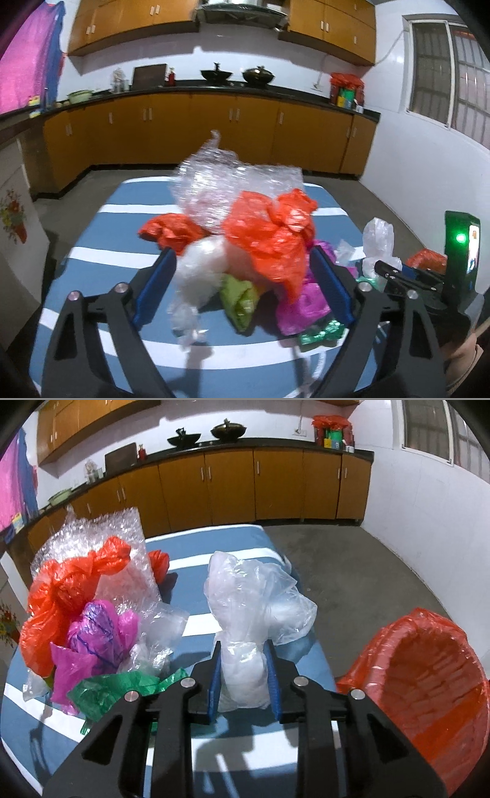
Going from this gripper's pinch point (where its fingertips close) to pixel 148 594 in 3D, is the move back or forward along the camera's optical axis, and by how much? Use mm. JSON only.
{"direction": "forward", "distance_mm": 53}

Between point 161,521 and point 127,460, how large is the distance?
95.2cm

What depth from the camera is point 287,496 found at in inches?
55.55

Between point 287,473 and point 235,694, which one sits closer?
point 235,694

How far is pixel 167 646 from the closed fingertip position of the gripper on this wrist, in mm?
68

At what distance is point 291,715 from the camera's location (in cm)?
6.1

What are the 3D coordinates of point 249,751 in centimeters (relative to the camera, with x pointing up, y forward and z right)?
(-11.0, 10.2, 0.3)

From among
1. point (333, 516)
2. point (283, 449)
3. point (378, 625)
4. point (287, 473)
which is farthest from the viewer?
point (333, 516)

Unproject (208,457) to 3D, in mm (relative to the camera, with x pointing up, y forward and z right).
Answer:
(1084, 1118, -275)

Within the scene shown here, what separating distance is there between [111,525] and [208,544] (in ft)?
0.61

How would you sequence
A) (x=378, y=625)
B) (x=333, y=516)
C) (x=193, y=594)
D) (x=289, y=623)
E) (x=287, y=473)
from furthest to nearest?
1. (x=333, y=516)
2. (x=287, y=473)
3. (x=378, y=625)
4. (x=193, y=594)
5. (x=289, y=623)

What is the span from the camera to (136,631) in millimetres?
136

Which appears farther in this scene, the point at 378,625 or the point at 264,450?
the point at 264,450

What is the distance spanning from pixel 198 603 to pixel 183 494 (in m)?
1.45

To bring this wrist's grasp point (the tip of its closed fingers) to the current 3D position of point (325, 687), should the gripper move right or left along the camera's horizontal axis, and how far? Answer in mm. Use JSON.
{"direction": "right", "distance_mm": 70}

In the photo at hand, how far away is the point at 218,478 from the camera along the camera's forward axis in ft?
4.11

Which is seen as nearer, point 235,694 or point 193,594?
point 235,694

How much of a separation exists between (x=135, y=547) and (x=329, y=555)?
1.30 meters

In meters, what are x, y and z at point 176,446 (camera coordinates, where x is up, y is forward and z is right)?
(1.352, 1.167, -0.607)

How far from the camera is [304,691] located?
67 millimetres

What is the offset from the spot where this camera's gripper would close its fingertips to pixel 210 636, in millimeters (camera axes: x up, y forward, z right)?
(-1, 54, -35)

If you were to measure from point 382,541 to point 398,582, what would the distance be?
619mm

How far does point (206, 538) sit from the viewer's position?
1.157 feet

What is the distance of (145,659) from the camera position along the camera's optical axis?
13.1cm

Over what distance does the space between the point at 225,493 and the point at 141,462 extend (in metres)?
0.78

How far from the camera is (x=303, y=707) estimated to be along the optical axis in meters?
0.06

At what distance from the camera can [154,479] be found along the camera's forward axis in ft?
3.82
